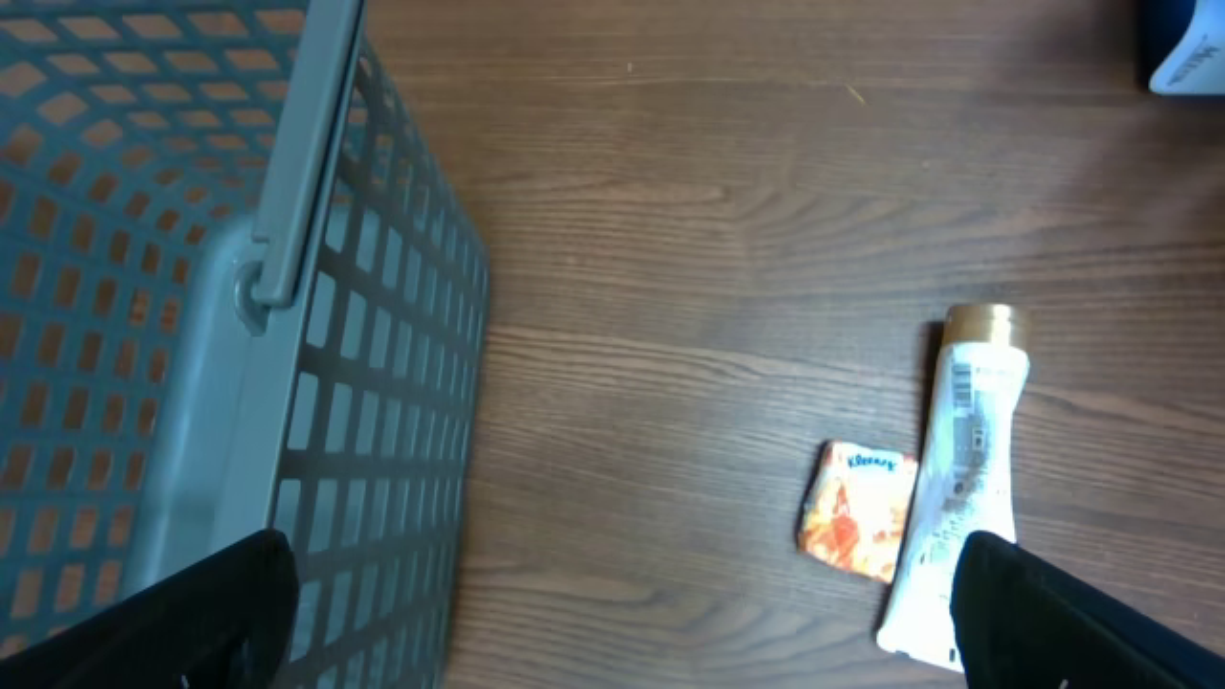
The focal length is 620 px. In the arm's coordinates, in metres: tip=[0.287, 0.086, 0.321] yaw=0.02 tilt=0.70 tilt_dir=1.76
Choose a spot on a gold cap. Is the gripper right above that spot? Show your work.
Gold cap: pixel (992, 324)
Spot straight below the gripper: (681, 513)
Error right in the picture ~ 0.184 m
Error up in the picture ~ 0.109 m
Picture right, in the arm's axes = (cos(yaw), sin(yaw)) = (cos(0.02), sin(0.02)) = (1.000, 0.020)
Picture up, in the arm's axes = (-sin(yaw), cos(yaw)) = (-0.020, 1.000)
Move = error right * picture right + error up * picture up = 0.184 * (1.000, 0.020) + 0.109 * (-0.020, 1.000) = (0.182, 0.113) m
Target = tip + move = (0.287, 0.086) + (0.182, 0.113) = (0.469, 0.199) m
Distance to move = sqrt(0.182**2 + 0.113**2) = 0.214 m
Lined up (within 0.02 m)? 0.214 >= 0.02, so no
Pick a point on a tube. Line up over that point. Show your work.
Tube: pixel (963, 488)
Spot straight below the gripper: (681, 513)
Error right in the picture ~ 0.163 m
Error up in the picture ~ 0.017 m
Picture right, in the arm's axes = (cos(yaw), sin(yaw)) = (cos(0.02), sin(0.02)) = (1.000, 0.020)
Picture up, in the arm's axes = (-sin(yaw), cos(yaw)) = (-0.020, 1.000)
Move = error right * picture right + error up * picture up = 0.163 * (1.000, 0.020) + 0.017 * (-0.020, 1.000) = (0.163, 0.020) m
Target = tip + move = (0.287, 0.086) + (0.163, 0.020) = (0.450, 0.106) m
Distance to move = sqrt(0.163**2 + 0.020**2) = 0.164 m
Lined up already (within 0.02 m)? 0.164 >= 0.02, so no
